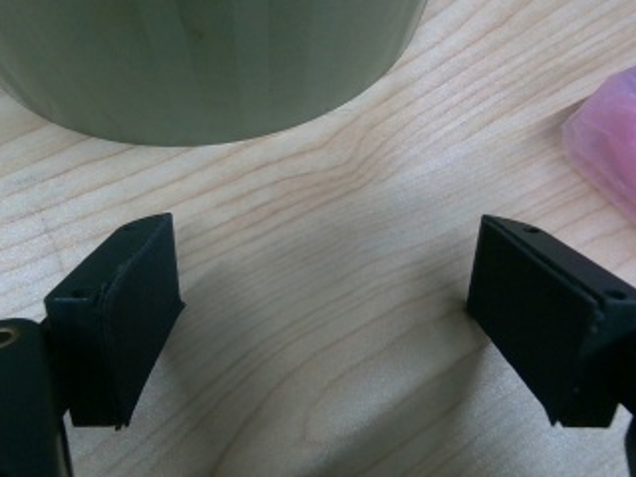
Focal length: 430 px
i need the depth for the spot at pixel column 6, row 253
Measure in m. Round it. 0.10 m
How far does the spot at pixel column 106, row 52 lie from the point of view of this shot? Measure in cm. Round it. 9 cm
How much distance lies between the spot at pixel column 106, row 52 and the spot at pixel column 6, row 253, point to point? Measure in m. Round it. 0.06 m
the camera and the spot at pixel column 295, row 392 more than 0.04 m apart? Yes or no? yes
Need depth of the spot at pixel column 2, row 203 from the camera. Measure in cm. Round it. 11 cm
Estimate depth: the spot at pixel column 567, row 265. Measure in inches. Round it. 3 in
